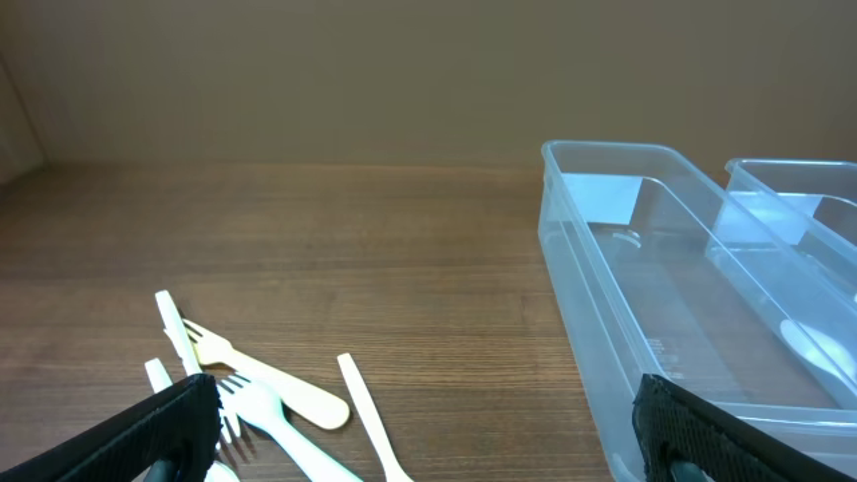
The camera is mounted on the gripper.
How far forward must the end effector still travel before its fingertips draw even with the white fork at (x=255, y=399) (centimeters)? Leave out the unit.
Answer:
12.7
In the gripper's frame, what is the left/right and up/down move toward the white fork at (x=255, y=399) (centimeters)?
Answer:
left by 10.8, down by 13.4
